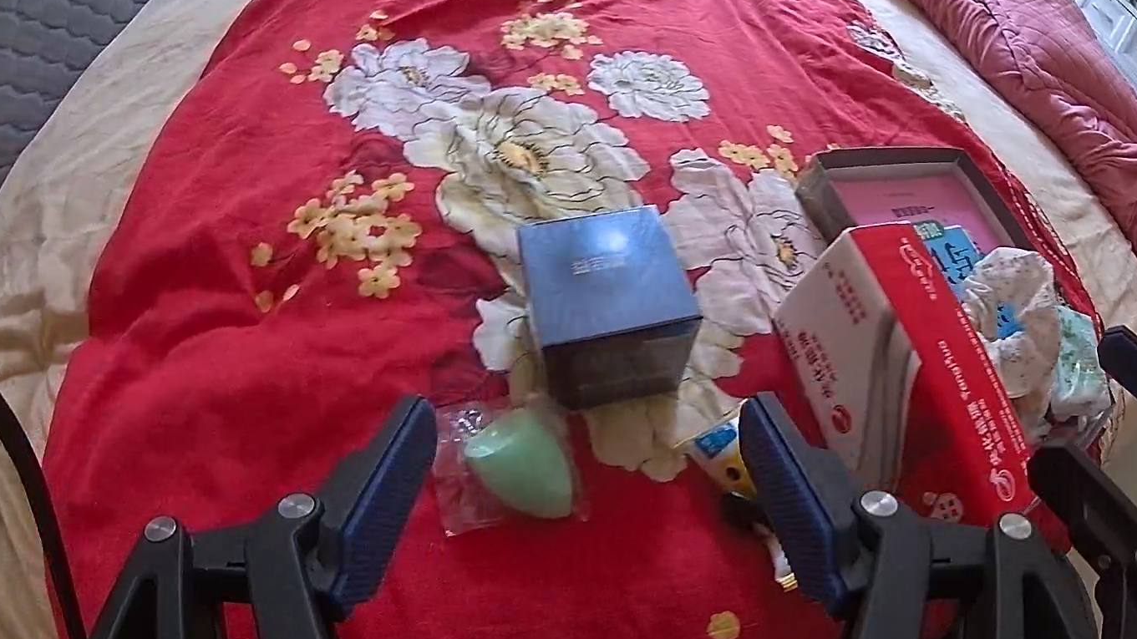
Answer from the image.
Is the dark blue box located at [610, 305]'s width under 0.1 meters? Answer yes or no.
Yes.
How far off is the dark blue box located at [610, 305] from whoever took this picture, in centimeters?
~22.7 centimeters.
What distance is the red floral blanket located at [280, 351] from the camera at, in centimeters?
~24.2 centimeters.
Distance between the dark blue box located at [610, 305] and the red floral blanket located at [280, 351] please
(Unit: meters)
~0.182 meters.
